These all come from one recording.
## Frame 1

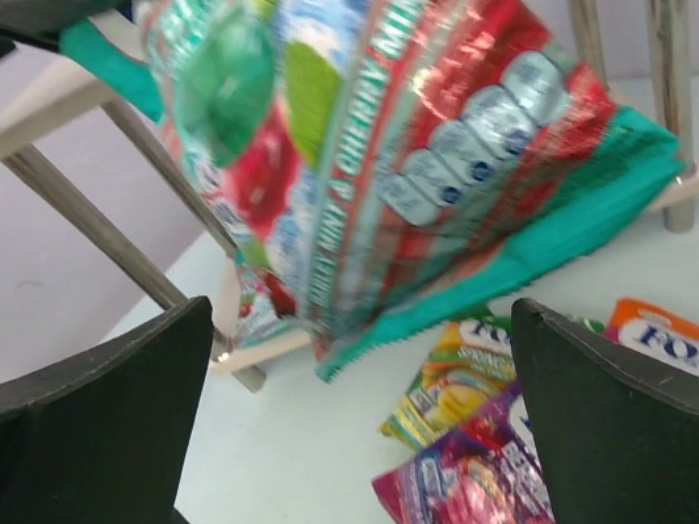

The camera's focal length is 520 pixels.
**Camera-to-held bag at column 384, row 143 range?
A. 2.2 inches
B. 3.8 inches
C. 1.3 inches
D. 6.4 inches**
B

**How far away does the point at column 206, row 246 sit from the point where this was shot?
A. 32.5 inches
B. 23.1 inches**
A

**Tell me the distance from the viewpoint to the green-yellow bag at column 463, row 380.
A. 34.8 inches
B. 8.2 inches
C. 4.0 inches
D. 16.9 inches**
D

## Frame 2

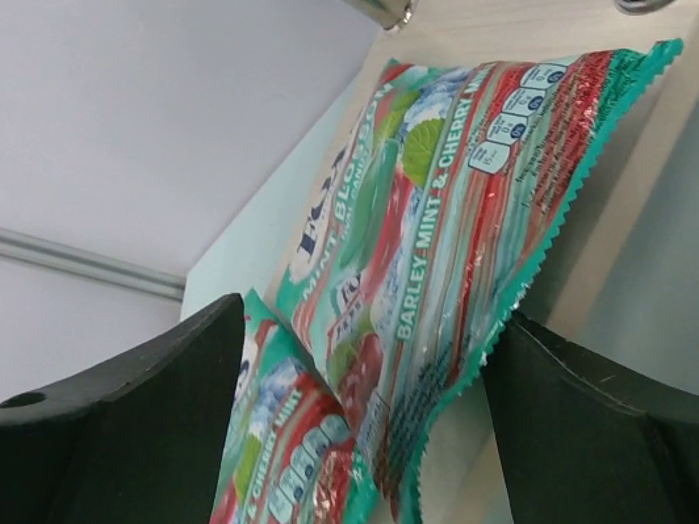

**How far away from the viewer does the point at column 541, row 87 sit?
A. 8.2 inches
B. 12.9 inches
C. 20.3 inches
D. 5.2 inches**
D

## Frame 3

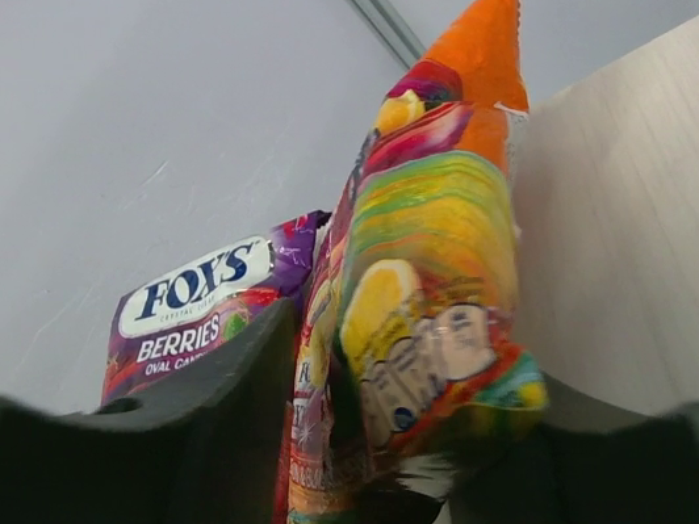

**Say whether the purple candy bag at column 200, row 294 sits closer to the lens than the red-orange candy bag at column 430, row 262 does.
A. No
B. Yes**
A

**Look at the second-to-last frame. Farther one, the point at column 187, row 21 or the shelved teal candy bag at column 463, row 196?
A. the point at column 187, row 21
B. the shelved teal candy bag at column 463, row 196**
A

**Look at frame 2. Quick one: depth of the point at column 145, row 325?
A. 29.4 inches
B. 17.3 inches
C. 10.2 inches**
A

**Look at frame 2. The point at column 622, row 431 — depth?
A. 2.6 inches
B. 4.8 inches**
A

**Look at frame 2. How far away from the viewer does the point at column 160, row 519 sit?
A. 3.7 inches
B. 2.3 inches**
A

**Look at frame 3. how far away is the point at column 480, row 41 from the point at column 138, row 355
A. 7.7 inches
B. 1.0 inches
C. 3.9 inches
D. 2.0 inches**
A

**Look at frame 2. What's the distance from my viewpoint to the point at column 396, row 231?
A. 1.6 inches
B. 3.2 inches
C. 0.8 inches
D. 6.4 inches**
D

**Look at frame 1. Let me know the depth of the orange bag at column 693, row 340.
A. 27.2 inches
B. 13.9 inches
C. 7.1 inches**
B

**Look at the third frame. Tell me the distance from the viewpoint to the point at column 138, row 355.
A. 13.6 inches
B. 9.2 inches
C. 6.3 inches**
B

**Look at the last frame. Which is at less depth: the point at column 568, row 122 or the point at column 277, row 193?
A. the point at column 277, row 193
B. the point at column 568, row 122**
B

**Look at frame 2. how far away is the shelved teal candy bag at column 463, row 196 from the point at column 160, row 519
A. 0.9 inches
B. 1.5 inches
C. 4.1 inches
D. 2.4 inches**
C

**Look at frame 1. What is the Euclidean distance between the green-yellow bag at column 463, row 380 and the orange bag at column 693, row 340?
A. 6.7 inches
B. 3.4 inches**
A

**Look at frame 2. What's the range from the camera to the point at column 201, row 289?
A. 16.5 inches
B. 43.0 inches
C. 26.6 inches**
C

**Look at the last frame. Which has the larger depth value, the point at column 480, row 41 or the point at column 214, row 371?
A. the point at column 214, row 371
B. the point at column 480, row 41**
B

